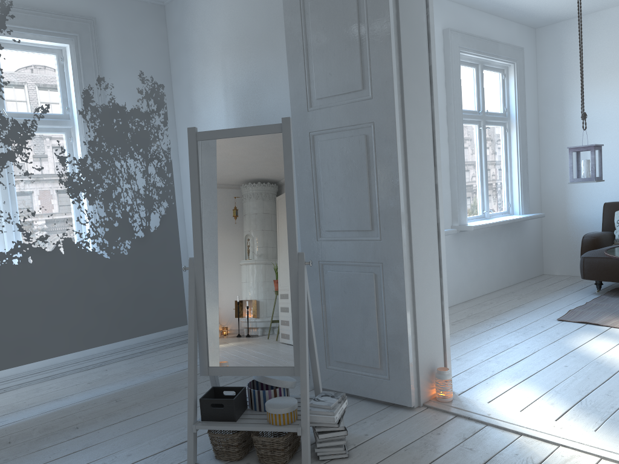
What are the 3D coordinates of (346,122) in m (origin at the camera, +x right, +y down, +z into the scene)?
(0.19, -0.62, 2.80)

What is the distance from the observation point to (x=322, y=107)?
289 cm

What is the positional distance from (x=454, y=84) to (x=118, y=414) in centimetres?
387

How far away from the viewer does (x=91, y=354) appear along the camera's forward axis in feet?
12.9

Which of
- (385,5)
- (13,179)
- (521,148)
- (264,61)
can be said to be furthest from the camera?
(521,148)

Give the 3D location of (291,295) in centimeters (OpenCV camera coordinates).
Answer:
(-8, 23, 235)

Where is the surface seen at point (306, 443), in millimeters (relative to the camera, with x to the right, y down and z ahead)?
(-11, 846, 2244)

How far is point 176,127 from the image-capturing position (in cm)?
437

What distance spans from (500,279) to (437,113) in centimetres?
326

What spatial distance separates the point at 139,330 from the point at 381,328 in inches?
68.4

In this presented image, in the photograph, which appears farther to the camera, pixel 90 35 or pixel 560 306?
pixel 560 306

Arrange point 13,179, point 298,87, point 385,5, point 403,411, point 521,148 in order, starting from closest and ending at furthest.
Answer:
point 385,5, point 403,411, point 298,87, point 13,179, point 521,148

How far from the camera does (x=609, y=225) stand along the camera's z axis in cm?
547

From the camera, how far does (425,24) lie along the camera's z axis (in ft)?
9.18

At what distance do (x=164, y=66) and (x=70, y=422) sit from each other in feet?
9.04

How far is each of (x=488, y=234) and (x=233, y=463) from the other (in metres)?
3.93

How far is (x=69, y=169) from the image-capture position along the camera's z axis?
3.91m

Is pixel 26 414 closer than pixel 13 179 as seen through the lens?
Yes

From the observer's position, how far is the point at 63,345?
3.31 metres

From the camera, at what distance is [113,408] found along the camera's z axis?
10.2 ft

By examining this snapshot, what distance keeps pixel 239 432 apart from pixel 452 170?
3.40 m

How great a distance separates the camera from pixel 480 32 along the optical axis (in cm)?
527

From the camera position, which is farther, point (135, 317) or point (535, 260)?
point (535, 260)
